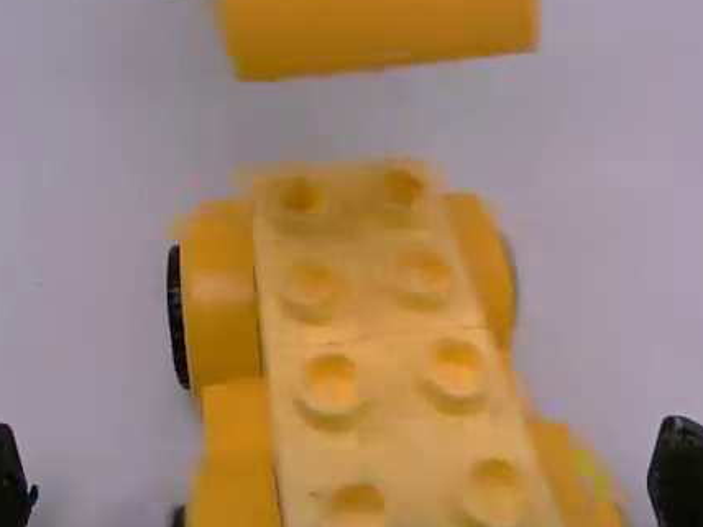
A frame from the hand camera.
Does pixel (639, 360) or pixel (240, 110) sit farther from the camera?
pixel (240, 110)

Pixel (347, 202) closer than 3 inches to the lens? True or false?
False

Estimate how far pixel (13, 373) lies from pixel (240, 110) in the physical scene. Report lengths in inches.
3.5

